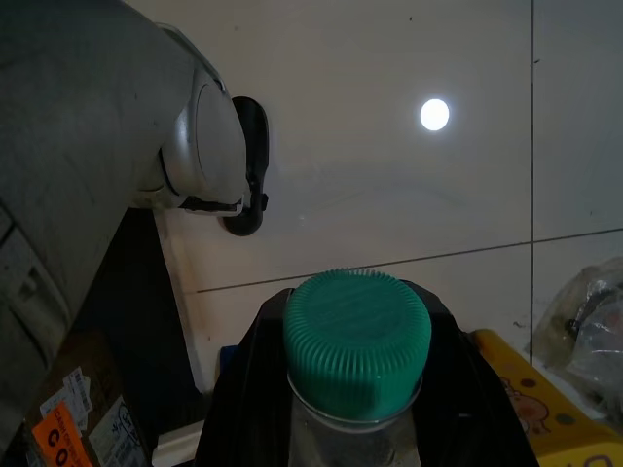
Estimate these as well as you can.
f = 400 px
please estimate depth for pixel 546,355 It's roughly 666 mm from the lens.
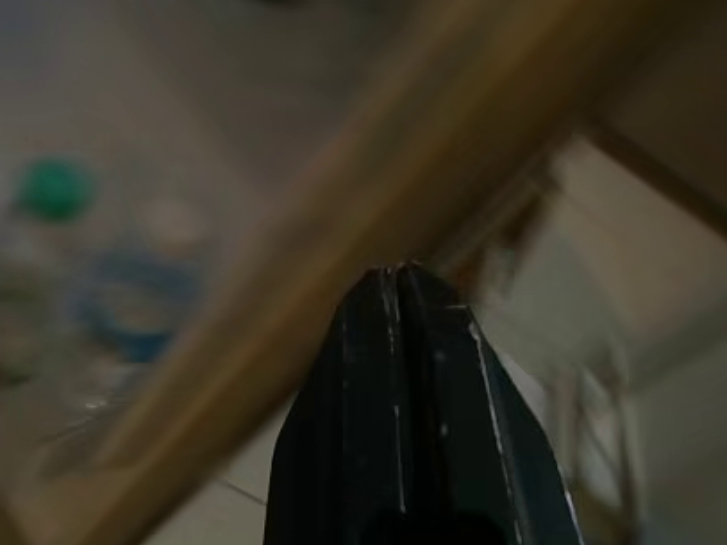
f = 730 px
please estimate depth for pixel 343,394 It's roughly 78 mm from the lens.
